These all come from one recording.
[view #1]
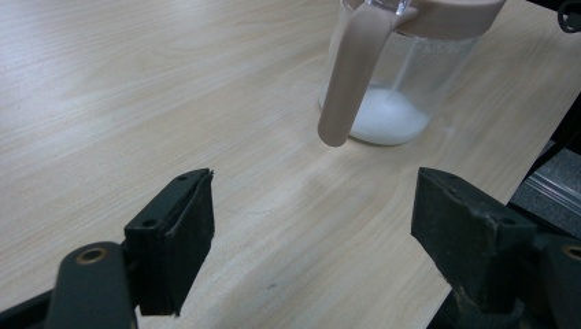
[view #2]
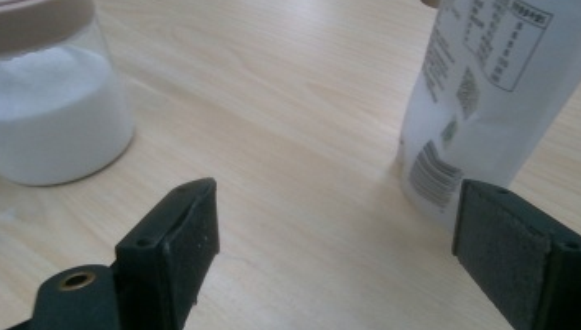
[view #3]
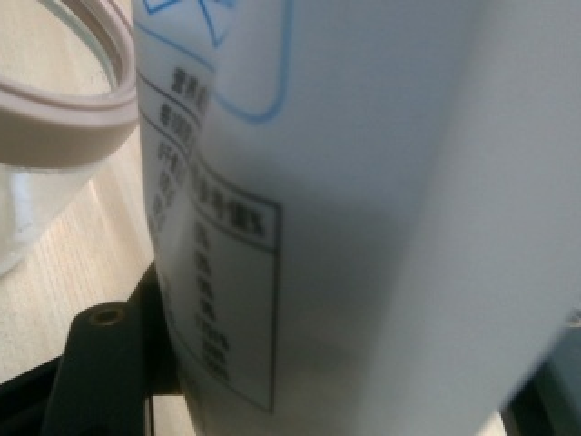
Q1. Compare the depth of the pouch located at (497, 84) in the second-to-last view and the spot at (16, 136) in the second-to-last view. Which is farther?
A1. The spot at (16, 136) in the second-to-last view

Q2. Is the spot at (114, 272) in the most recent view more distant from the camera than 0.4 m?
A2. Nope

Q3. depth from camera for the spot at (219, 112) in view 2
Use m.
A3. 0.257 m

